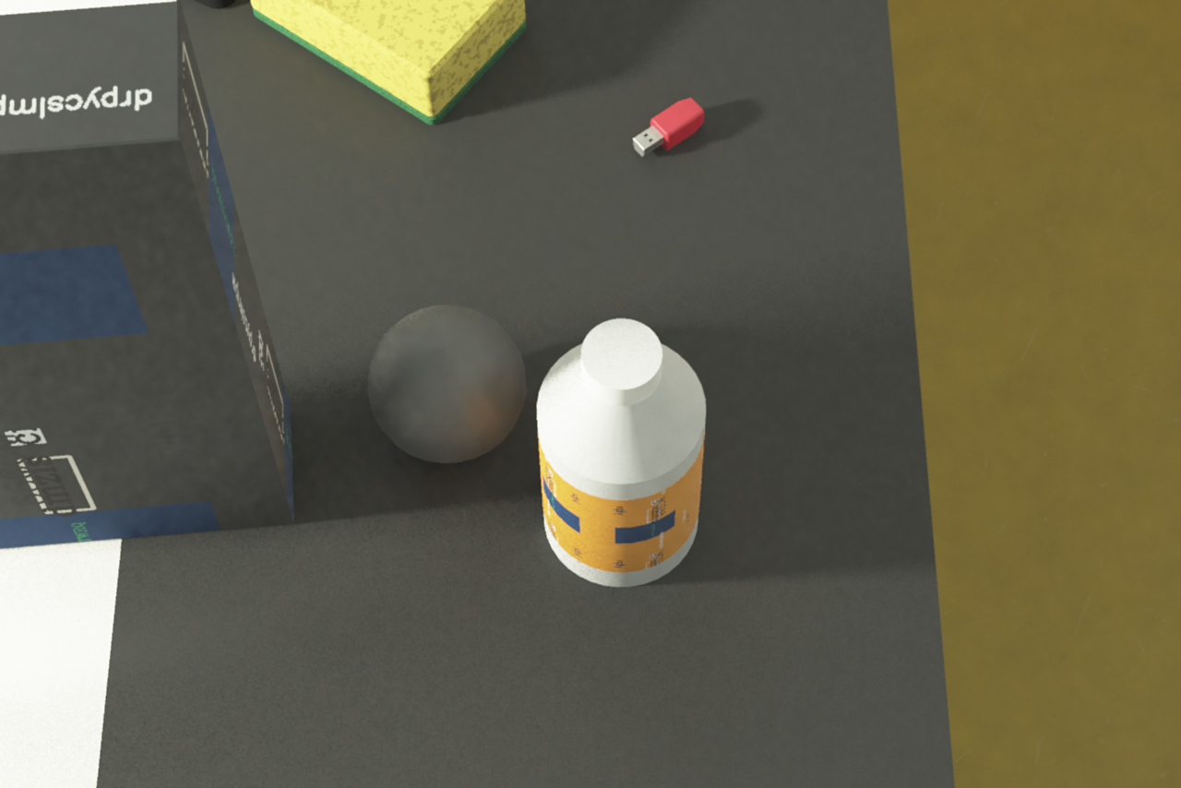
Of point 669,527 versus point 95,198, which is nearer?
point 95,198

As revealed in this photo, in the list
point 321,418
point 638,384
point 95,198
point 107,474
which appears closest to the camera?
point 95,198

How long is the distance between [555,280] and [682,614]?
0.558ft

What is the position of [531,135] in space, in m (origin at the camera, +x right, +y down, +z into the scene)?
(-0.027, -0.120, 1.052)

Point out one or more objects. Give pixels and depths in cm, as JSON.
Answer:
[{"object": "ball", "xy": [447, 384], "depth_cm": 91.9}, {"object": "bottle", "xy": [621, 455], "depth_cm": 85.2}]

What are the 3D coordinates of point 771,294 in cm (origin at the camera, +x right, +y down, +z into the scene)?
(8.1, -4.4, 101.0)

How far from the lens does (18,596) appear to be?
945 millimetres

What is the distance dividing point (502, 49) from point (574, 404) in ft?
0.906

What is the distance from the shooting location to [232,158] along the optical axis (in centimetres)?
104.8

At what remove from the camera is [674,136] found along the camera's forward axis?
1039 mm

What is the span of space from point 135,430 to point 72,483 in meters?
0.051

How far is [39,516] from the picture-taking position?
0.930m

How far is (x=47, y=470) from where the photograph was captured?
0.895m

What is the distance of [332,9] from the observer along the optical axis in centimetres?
103.9

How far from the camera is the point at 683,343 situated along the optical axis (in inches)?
39.31

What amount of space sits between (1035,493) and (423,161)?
925 millimetres

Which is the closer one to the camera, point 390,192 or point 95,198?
point 95,198

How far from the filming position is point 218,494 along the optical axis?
927 mm
